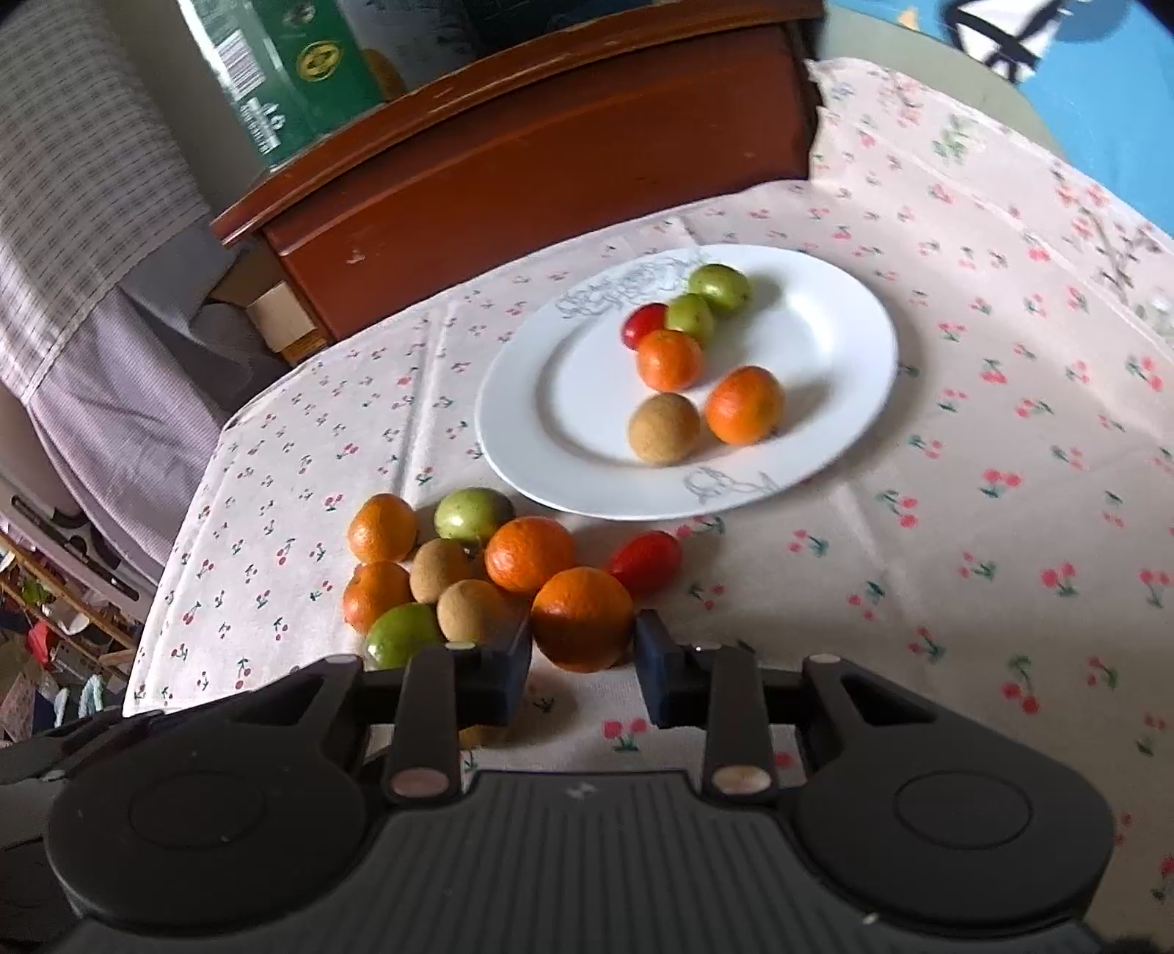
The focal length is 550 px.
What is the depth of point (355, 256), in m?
0.383
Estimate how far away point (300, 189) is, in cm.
32.1
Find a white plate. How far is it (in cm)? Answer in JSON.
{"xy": [560, 395], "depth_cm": 27.4}
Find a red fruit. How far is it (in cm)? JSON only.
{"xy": [646, 564], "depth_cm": 18.2}
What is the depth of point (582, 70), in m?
0.290
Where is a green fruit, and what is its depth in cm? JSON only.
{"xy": [723, 286], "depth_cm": 25.4}
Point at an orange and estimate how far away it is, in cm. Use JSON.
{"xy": [580, 617], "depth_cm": 13.8}
